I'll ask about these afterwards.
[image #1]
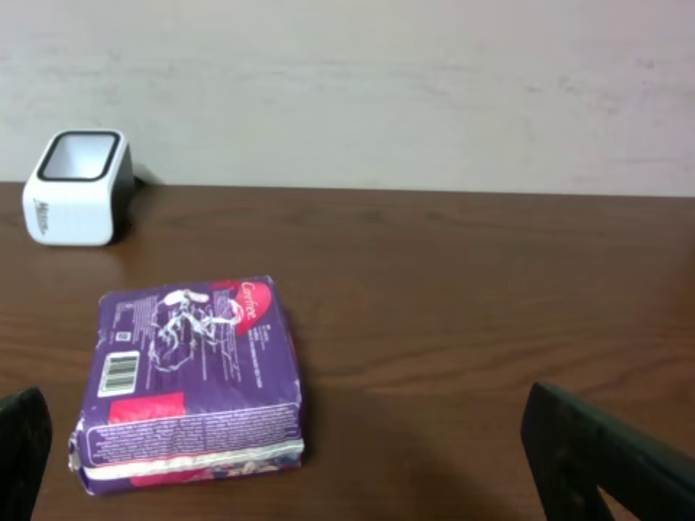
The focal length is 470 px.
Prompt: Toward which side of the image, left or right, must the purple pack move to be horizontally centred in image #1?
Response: Right.

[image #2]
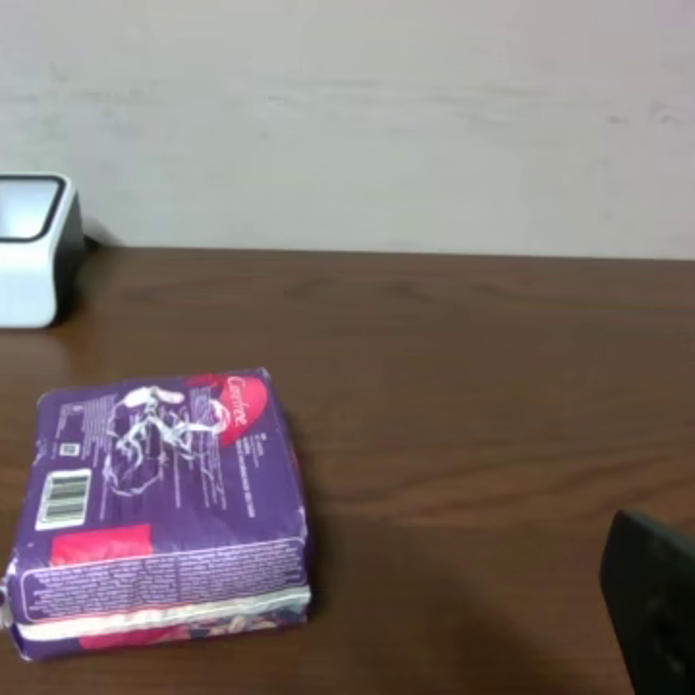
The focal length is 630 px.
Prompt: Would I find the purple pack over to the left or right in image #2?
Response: Left.

